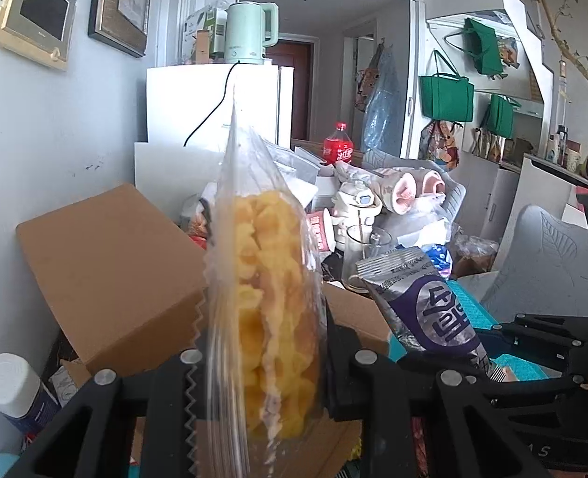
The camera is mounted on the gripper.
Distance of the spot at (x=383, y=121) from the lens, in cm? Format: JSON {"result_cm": 202.1}
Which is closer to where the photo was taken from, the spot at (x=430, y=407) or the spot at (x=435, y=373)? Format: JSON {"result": "spot at (x=430, y=407)"}
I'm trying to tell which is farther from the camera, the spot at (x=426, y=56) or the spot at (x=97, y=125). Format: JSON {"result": "spot at (x=426, y=56)"}
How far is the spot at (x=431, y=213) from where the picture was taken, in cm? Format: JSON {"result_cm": 58.8}
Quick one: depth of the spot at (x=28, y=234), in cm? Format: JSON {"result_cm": 27.5}
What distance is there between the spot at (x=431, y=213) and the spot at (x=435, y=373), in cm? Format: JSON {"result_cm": 53.1}
